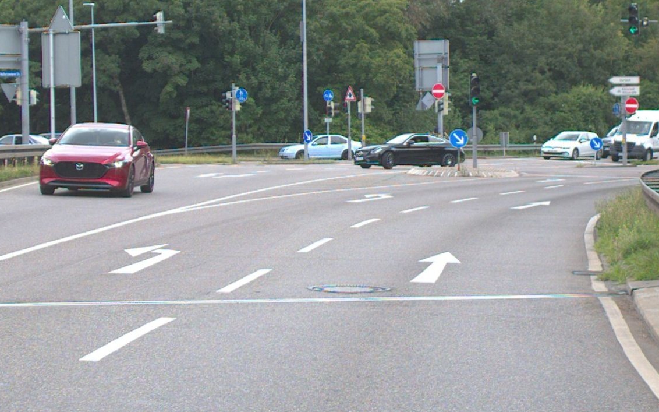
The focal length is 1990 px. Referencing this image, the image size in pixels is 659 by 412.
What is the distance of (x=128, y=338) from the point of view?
1403 cm

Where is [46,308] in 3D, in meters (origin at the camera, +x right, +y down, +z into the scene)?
(-2.26, 0.82, 15.98)

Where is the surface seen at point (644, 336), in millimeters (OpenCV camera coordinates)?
(2355, 965, 14963)

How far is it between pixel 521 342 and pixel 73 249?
9856mm

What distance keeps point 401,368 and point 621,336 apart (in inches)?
120

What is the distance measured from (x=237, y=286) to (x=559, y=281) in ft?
12.1

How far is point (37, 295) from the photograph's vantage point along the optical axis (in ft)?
56.4

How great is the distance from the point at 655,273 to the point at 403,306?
361 centimetres

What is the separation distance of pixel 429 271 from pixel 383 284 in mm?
1853

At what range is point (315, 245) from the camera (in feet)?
82.9

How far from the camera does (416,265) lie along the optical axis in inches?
868

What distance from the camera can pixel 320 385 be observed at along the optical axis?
11655mm

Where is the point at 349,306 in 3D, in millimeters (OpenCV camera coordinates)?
(167, 847, 17016)

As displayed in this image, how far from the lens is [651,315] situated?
54.9 feet

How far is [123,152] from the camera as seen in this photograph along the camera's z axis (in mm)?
39238

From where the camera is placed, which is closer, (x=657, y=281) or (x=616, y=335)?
(x=616, y=335)

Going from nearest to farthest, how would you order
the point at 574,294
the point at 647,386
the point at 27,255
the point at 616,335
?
the point at 647,386, the point at 616,335, the point at 574,294, the point at 27,255

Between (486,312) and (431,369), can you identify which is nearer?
(431,369)

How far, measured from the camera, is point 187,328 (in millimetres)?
14705

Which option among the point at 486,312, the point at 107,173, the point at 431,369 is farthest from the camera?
the point at 107,173

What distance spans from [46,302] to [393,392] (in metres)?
5.91

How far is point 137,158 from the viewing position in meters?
39.3
